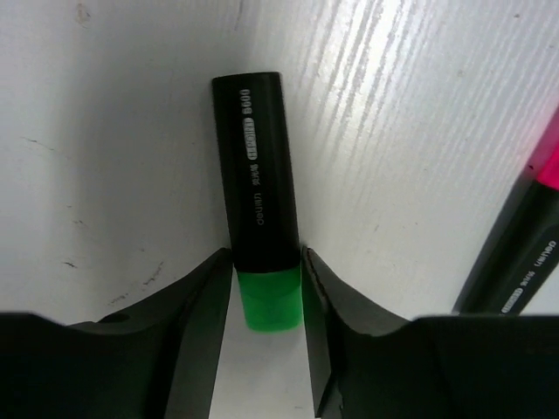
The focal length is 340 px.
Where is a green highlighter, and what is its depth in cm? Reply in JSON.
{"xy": [249, 111], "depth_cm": 11.5}
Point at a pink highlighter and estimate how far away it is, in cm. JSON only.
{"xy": [522, 259], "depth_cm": 14.0}
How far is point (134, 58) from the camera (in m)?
0.12
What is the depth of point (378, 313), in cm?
7.7
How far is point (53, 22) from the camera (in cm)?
11.3
